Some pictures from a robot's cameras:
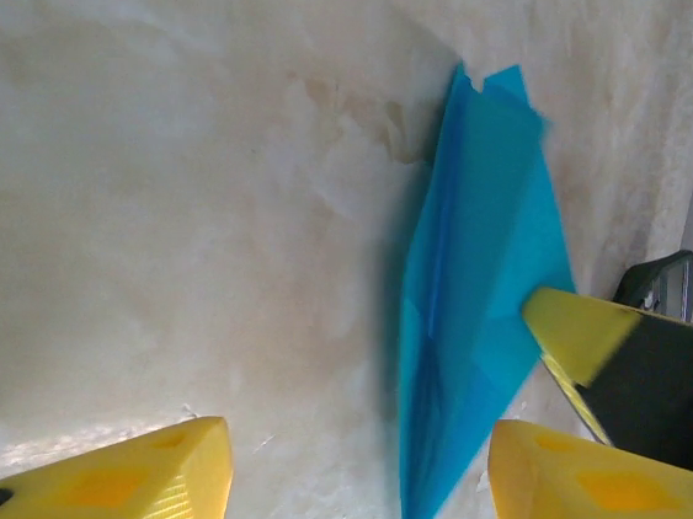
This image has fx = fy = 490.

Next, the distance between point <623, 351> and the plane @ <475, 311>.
2.1 in
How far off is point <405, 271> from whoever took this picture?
7.5 in
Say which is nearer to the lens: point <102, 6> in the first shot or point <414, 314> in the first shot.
point <102, 6> in the first shot
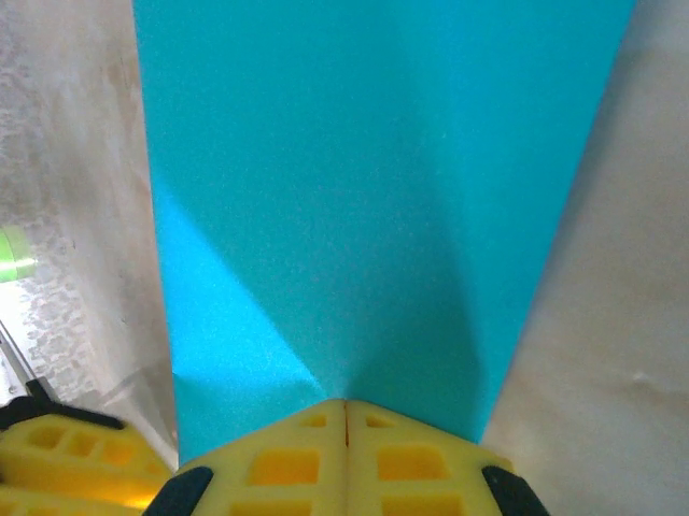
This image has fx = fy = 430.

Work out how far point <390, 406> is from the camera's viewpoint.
3.3 in
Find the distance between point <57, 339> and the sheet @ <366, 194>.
12.7 in
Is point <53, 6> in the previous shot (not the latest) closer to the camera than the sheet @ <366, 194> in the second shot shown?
no
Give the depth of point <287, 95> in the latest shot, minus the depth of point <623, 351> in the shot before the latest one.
-3.6 in
